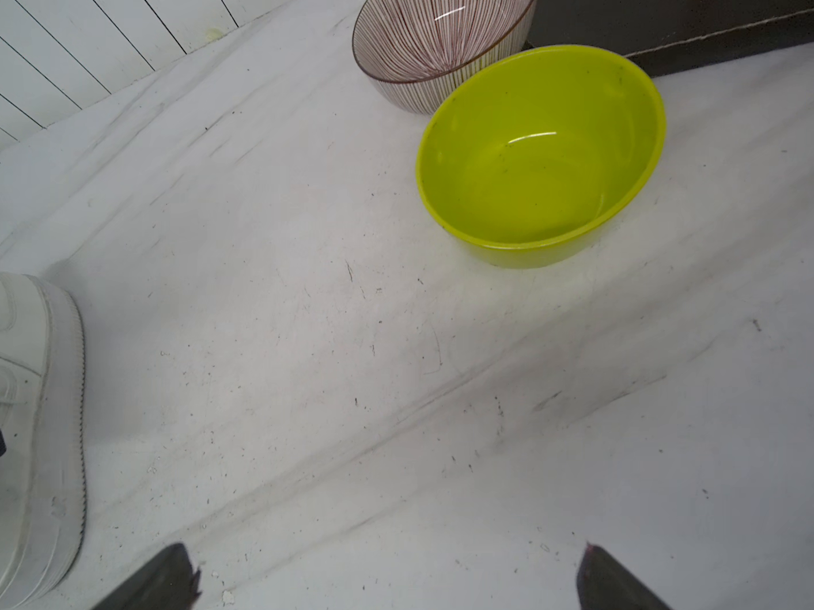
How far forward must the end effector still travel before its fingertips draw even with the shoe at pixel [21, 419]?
Close to 16.7 cm.
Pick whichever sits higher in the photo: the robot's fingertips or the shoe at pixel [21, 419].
The shoe at pixel [21, 419] is higher in the photo.
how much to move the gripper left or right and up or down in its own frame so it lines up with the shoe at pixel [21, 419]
It's 27.0 cm left and 8.6 cm down in the gripper's frame.
